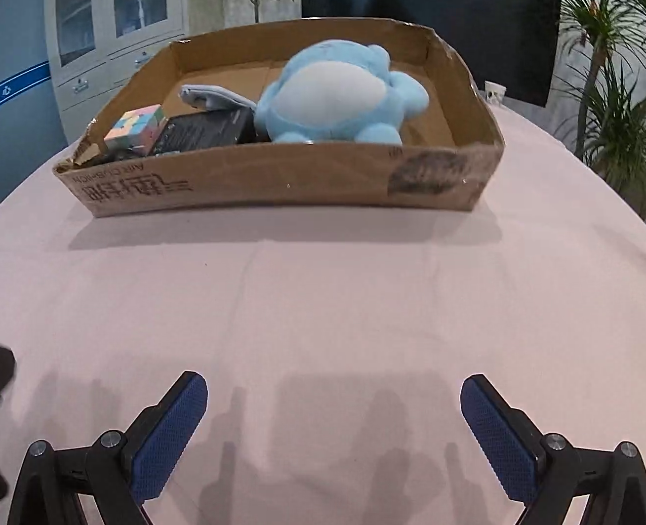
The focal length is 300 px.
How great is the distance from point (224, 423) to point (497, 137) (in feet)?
0.886

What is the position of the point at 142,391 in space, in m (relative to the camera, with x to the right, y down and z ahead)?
(-0.099, 0.068, 0.133)

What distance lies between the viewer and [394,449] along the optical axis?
115mm

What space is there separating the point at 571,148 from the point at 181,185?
5.527 feet

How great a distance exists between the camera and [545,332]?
0.156 m

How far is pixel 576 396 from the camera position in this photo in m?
0.120

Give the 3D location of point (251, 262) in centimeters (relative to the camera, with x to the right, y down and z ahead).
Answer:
(-4.9, 0.0, 20.4)

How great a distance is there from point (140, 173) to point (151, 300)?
0.107 m

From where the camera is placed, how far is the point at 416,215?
24.4cm

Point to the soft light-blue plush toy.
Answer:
(336, 94)

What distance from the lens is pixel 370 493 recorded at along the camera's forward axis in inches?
3.95

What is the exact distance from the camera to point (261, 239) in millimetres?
223

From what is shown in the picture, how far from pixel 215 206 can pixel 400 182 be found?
0.157m

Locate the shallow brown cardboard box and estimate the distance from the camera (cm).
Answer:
[280,185], 22.9 cm

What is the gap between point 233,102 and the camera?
25.8 centimetres

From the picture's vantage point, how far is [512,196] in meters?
0.280

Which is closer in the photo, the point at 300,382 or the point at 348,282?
the point at 300,382

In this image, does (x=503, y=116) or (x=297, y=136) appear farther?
(x=503, y=116)

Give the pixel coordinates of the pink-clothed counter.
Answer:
[330,299]
